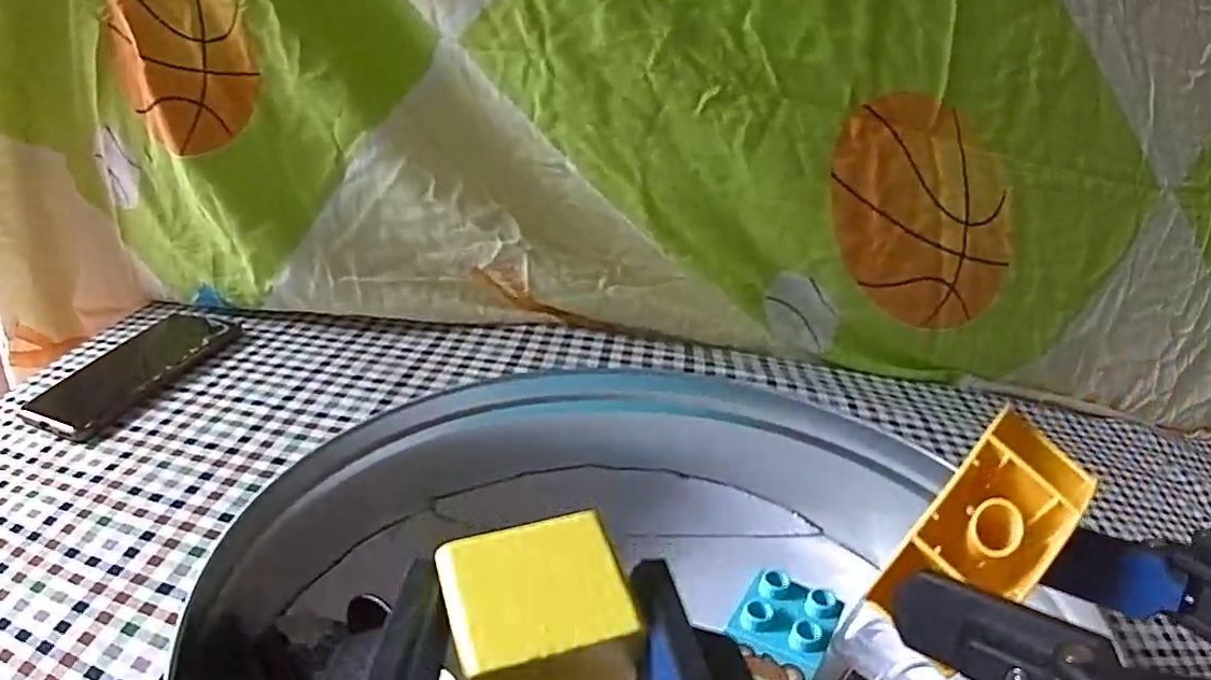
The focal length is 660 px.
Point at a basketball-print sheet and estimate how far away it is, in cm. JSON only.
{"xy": [664, 1], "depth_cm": 32.3}
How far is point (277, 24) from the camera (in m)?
0.348
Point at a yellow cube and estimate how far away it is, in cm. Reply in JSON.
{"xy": [538, 612], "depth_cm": 9.9}
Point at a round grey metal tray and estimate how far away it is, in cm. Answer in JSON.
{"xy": [362, 452], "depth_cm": 22.1}
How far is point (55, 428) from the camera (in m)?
0.300
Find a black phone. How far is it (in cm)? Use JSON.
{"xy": [136, 370], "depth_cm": 35.9}
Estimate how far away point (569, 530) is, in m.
0.109
